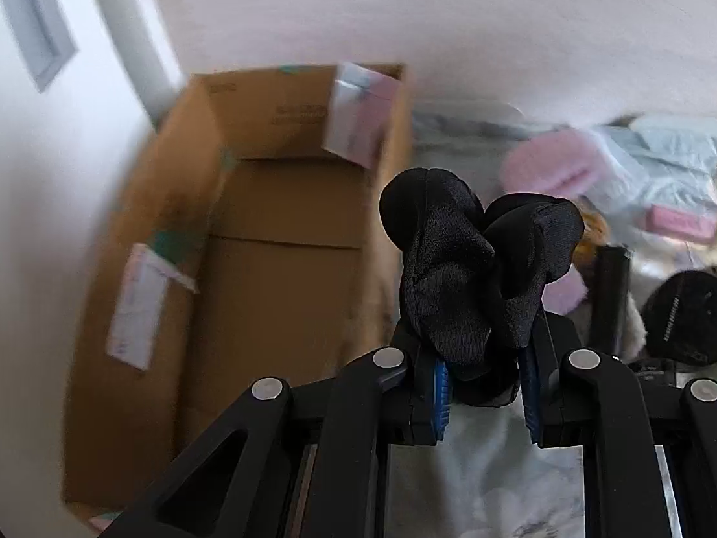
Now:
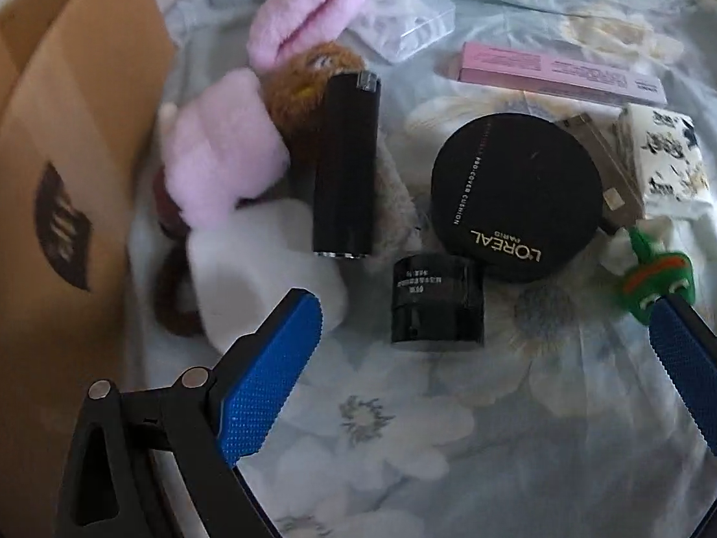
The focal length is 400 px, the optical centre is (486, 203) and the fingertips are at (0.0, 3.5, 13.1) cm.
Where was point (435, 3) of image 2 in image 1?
[635, 171]
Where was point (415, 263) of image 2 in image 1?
[644, 363]
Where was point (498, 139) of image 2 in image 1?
[687, 287]
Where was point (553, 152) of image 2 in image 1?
[715, 296]
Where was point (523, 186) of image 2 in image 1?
[701, 321]
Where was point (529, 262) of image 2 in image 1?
[700, 362]
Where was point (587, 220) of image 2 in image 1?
out of view
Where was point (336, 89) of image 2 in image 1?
[607, 257]
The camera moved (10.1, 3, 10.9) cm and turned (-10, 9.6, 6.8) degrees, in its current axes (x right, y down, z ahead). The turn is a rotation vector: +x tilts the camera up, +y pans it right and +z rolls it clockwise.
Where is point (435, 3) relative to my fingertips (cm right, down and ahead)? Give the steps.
Match in image 1: (635, 171)
Lens distortion: too large to triangulate
Depth by eye ~ 23.9 cm
Right of the camera ~ -3.4 cm
Down from the camera ~ -13.2 cm
From the fingertips = (right, down, depth) - fingertips = (-3.4, -13.2, 23.9) - (0.0, 3.5, 13.1) = (-3.4, -16.7, 10.8) cm
Is that point where the fingertips would close? no
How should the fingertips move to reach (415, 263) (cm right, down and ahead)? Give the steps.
Match in image 1: (644, 363)
Lens distortion: too large to triangulate
Depth by eye ~ 15.9 cm
Right of the camera = (x - centre x) * depth / focal length = (415 - 486) * 15.9 / 400 = -2.8 cm
Down from the camera = (y - centre y) * depth / focal length = (263 - 203) * 15.9 / 400 = 2.4 cm
From the fingertips = (right, down, depth) - fingertips = (-2.8, 2.4, 15.9) - (0.0, 3.5, 13.1) = (-2.8, -1.1, 2.8) cm
Is that point where the fingertips would close? no
